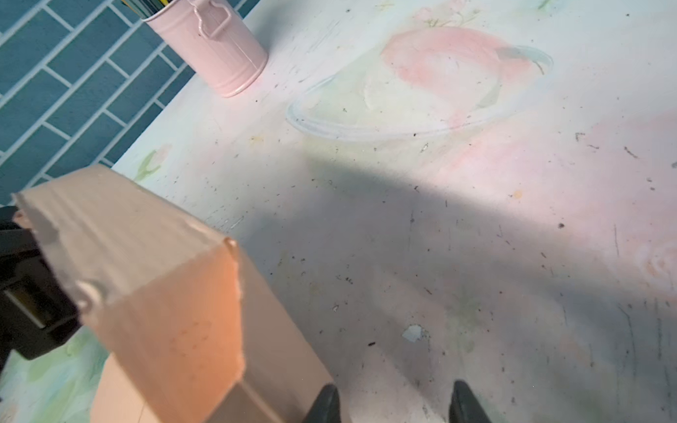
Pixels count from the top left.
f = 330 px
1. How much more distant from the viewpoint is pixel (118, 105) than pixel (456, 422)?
The camera's distance to pixel (118, 105) is greater than its distance to pixel (456, 422) by 21.0 inches.
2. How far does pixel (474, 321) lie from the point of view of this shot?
From the viewpoint of this photo, pixel (474, 321) is 7.3 inches away.
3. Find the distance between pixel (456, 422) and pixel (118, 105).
The distance separating pixel (456, 422) and pixel (118, 105) is roughly 27.4 inches.
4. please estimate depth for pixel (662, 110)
The distance between the camera and pixel (662, 110) comes out to 7.1 inches.
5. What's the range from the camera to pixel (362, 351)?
The picture puts pixel (362, 351) at a depth of 8.4 inches.
